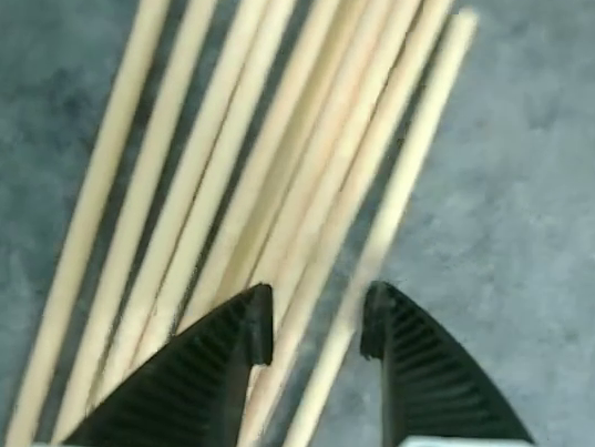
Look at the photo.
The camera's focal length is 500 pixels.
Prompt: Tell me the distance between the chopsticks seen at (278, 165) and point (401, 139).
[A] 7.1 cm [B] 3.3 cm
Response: [B] 3.3 cm

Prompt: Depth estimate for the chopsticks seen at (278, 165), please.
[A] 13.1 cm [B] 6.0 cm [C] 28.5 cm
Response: [A] 13.1 cm

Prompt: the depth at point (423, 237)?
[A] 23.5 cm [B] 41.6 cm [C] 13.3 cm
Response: [C] 13.3 cm

